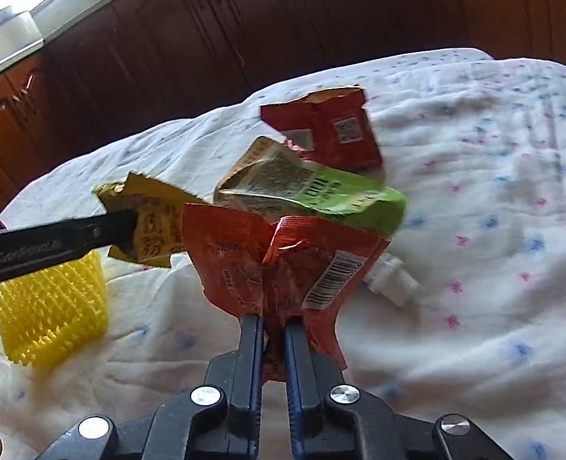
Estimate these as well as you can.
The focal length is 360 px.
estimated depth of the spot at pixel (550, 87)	224 mm.
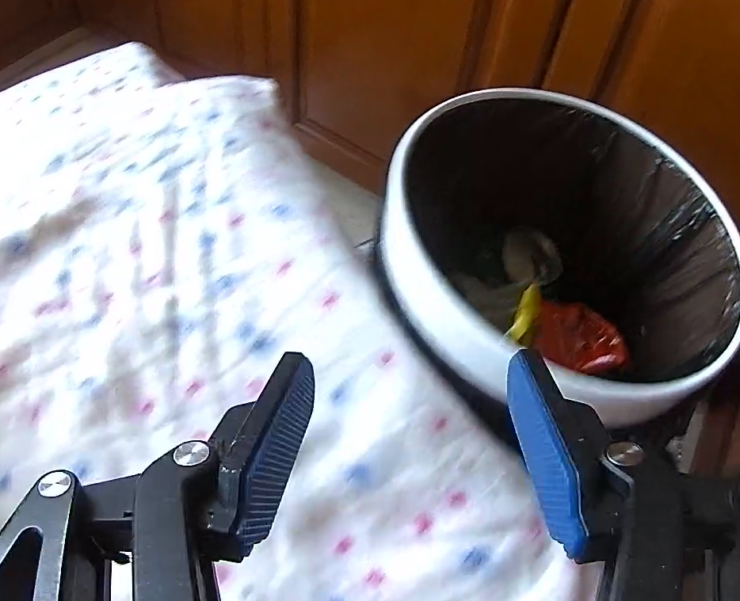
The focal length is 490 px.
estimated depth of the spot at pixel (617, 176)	278 mm.
